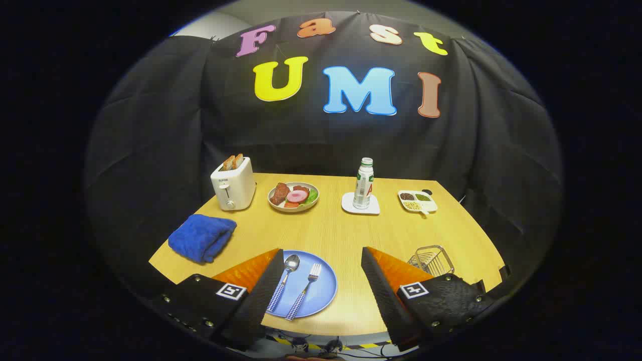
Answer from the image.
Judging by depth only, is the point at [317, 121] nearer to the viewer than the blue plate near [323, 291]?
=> no
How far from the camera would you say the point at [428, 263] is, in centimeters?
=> 32.4 cm
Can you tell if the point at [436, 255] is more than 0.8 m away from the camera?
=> no
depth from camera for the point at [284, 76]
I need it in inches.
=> 29.9 in
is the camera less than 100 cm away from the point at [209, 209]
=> yes
